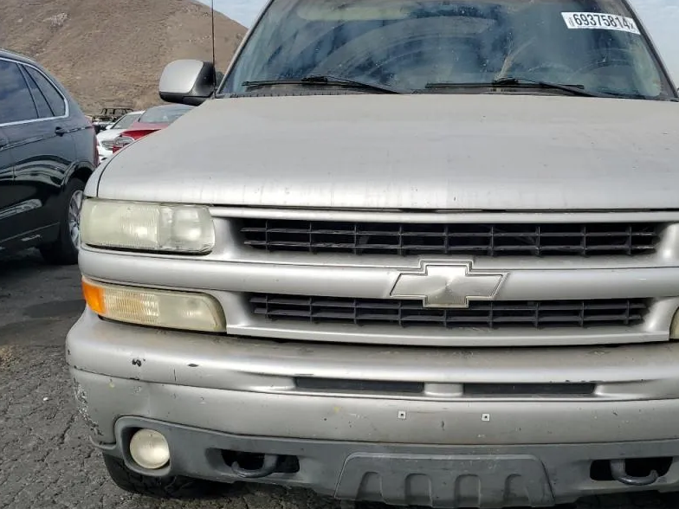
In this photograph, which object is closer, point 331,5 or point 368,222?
point 368,222

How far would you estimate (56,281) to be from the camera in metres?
6.89

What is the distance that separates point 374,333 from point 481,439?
15.4 inches

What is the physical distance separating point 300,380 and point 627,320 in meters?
0.89

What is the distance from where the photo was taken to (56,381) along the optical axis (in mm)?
4390

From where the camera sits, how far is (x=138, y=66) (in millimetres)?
78299

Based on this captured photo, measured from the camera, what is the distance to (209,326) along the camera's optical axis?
2319 mm

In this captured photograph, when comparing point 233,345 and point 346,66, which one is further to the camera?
point 346,66

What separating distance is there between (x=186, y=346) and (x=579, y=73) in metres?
1.97

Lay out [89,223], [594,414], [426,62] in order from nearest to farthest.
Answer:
1. [594,414]
2. [89,223]
3. [426,62]

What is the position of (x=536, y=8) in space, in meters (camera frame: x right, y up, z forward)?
(0.84, 1.05, 3.57)

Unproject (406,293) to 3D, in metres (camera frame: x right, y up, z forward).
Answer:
(0.17, -0.10, 2.16)

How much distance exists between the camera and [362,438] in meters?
2.11

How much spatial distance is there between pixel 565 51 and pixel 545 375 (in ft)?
5.85

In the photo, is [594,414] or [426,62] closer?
[594,414]

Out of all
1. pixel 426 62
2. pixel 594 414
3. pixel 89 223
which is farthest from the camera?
pixel 426 62

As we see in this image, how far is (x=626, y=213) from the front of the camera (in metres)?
2.14

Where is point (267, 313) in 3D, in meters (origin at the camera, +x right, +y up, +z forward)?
(-0.19, -0.16, 2.30)

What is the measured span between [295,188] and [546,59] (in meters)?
1.61

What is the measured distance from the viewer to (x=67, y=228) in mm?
7255

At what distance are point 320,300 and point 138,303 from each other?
525 millimetres

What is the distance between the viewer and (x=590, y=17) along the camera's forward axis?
3539 millimetres

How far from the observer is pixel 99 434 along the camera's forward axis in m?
2.44
